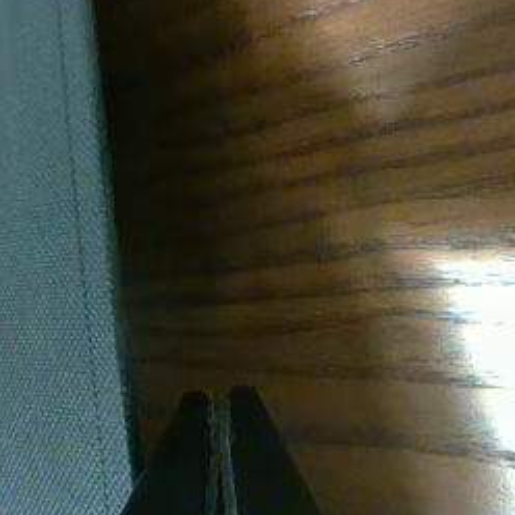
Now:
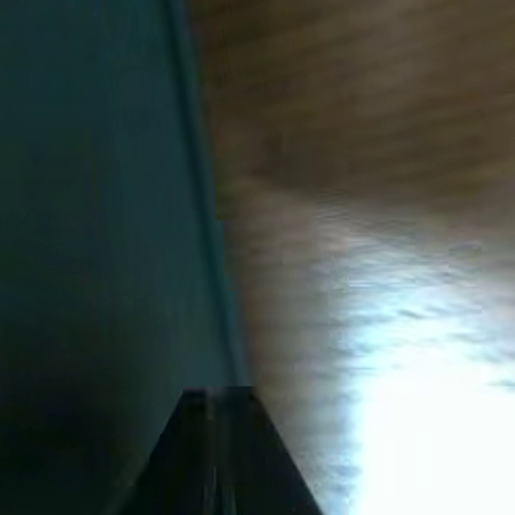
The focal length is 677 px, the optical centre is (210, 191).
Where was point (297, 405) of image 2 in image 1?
out of view
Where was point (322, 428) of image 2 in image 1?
out of view
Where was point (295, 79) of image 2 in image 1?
out of view
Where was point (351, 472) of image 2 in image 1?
out of view
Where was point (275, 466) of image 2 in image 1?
on the gripper
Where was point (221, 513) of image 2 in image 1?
on the gripper
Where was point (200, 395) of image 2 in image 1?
on the gripper
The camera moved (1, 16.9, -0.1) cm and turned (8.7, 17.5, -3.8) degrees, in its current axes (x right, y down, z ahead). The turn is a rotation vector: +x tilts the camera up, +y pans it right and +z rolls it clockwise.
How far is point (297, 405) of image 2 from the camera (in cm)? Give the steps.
Same point in image 1: out of view, so can't triangulate
Estimated depth ≈ 13.6 cm
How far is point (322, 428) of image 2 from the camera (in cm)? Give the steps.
Same point in image 1: out of view, so can't triangulate
Estimated depth ≈ 13.5 cm
